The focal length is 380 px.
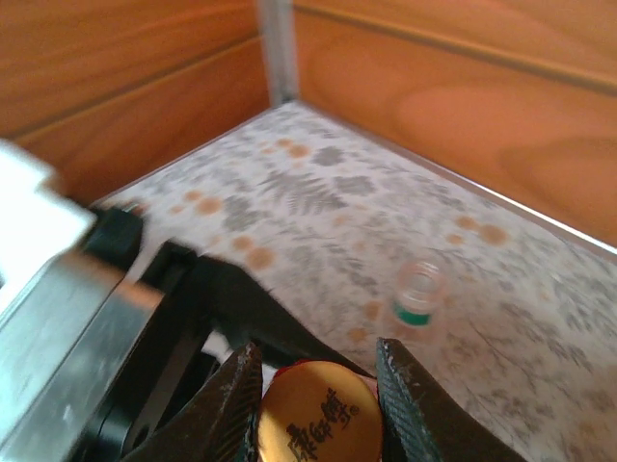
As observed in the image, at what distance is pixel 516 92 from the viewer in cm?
51.0

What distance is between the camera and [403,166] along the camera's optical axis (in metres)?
0.648

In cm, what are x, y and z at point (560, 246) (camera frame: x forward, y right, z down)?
(51.2, 34.5, 1.7)

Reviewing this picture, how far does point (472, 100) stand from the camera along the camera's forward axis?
1.848 feet

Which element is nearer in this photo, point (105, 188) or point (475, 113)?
point (475, 113)

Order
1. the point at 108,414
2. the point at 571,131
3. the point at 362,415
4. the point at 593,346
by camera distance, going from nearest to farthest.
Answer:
the point at 362,415, the point at 108,414, the point at 593,346, the point at 571,131

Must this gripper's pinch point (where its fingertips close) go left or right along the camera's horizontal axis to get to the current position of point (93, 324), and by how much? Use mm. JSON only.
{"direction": "left", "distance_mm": 42}

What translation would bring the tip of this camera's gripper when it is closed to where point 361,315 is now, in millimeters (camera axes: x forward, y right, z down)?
(362, 60, 66)

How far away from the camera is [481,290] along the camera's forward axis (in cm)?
47.3

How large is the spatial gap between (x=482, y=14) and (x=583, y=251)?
1.137 feet

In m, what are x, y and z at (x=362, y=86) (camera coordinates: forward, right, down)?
(0.710, 0.099, -0.282)

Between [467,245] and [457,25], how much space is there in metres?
0.309

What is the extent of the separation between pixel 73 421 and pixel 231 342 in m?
0.094

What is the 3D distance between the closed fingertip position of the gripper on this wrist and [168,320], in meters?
0.063

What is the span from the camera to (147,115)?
2.255 ft

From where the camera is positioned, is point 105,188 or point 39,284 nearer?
point 39,284

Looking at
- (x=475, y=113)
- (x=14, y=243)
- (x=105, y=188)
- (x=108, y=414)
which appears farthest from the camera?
(x=105, y=188)

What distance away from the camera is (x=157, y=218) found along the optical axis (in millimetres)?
593

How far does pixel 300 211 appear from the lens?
23.08 inches

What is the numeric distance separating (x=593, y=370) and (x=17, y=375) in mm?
502

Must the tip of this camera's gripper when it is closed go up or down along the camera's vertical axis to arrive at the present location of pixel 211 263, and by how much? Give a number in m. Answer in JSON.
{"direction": "up", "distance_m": 0.021}

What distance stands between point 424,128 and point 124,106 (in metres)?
0.525

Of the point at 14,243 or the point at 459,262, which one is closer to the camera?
the point at 14,243

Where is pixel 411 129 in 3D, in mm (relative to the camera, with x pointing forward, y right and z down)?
(677, 183, -190)

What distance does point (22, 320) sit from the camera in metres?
0.065

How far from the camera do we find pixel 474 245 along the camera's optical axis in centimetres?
52.1

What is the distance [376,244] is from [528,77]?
11.72 inches
